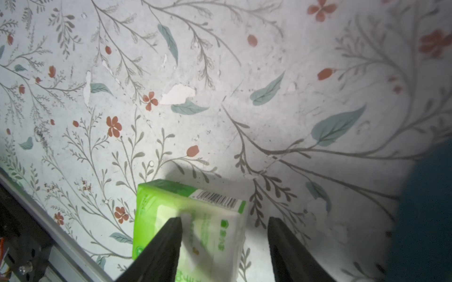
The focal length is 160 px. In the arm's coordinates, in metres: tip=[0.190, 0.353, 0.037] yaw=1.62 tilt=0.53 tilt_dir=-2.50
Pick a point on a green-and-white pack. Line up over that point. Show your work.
Green-and-white pack: pixel (212, 214)
Spot straight below the gripper: (224, 228)
Error right in the image ≈ -0.005 m
Error up in the image ≈ 0.010 m
Image right, in the arm's axes = (cos(yaw), sin(yaw)) = (cos(1.62), sin(1.62)) = (-0.049, 0.999)
Image up, in the arm's axes = (-sin(yaw), cos(yaw)) = (-0.999, -0.049)
Move = error right × image right + error up × image up = -0.005 × (-0.049, 0.999) + 0.010 × (-0.999, -0.049) = (-0.010, -0.005) m
Target = tip + move = (0.190, 0.353) + (-0.010, -0.005) = (0.180, 0.348) m
Distance to move = √((-0.010)² + (-0.005)²) = 0.011 m
Lined up to begin with (within 0.02 m)? 0.011 < 0.02, so yes
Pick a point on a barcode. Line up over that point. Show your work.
Barcode: pixel (211, 197)
Spot straight below the gripper: (224, 228)
Error right in the image ≈ -0.012 m
Error up in the image ≈ 0.013 m
Image right, in the arm's axes = (cos(yaw), sin(yaw)) = (cos(1.62), sin(1.62)) = (-0.049, 0.999)
Image up, in the arm's axes = (-sin(yaw), cos(yaw)) = (-0.999, -0.049)
Move = error right × image right + error up × image up = -0.012 × (-0.049, 0.999) + 0.013 × (-0.999, -0.049) = (-0.012, -0.013) m
Target = tip + move = (0.190, 0.353) + (-0.012, -0.013) = (0.178, 0.340) m
Distance to move = √((-0.012)² + (-0.013)²) = 0.018 m
Lined up to begin with (within 0.02 m)? 0.018 < 0.02, so yes
